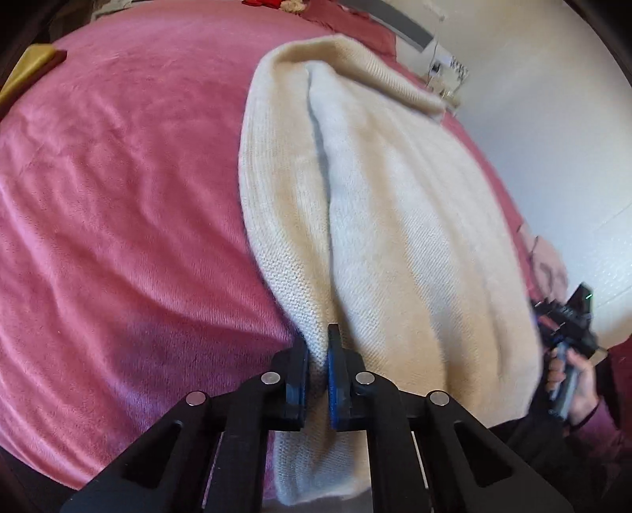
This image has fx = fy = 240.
distance camera point (323, 315)
Use a full sentence.

The estimated depth of point (323, 315) from the camera is 10.7 centimeters.

the cream knit sweater at (395, 220) further from lens than point (211, 322)

Yes.

